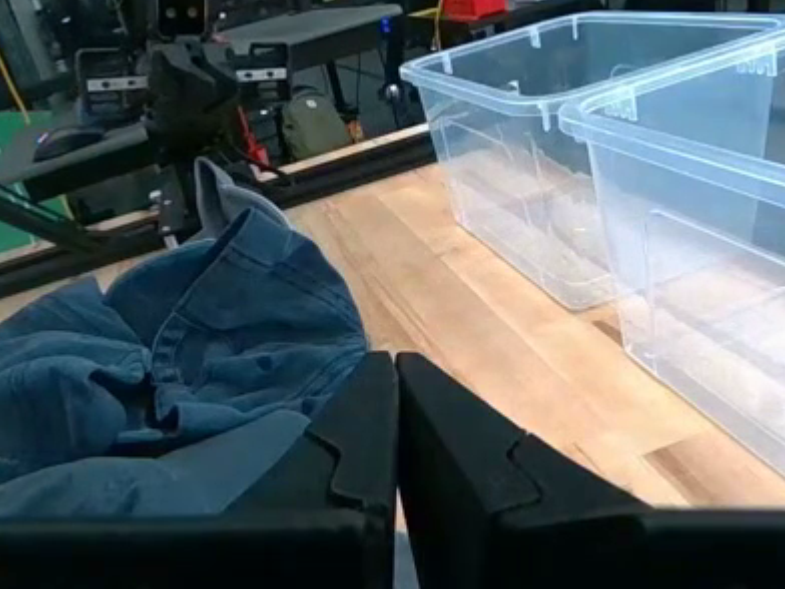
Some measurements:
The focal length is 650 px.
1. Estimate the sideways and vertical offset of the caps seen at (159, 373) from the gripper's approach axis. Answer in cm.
12.3 left / 15.4 down
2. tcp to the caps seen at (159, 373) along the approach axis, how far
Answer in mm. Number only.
268
